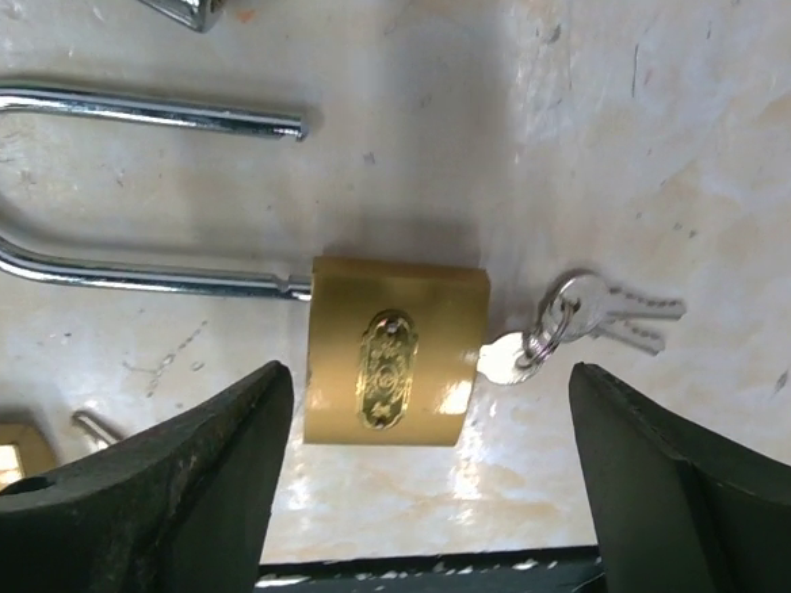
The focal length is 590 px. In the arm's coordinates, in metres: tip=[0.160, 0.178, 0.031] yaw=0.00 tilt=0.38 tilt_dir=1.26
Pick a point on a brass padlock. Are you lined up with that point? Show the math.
Brass padlock: pixel (397, 326)
Where the gripper would land: (432, 354)
Error right in the picture ≈ -0.009 m
Error up in the picture ≈ 0.009 m
Picture right, in the arm's axes = (cos(yaw), sin(yaw)) = (cos(0.00), sin(0.00)) = (1.000, 0.000)
Picture up, in the arm's axes = (-sin(yaw), cos(yaw)) = (0.000, 1.000)
Move = error right * picture right + error up * picture up = -0.009 * (1.000, 0.000) + 0.009 * (0.000, 1.000) = (-0.009, 0.009) m
New position = tip + move = (0.160, 0.178) + (-0.009, 0.009) = (0.151, 0.187) m
Length of the move = sqrt((-0.009)^2 + 0.009^2) = 0.013 m
Lined up (within 0.02 m)? 0.013 < 0.02, so yes
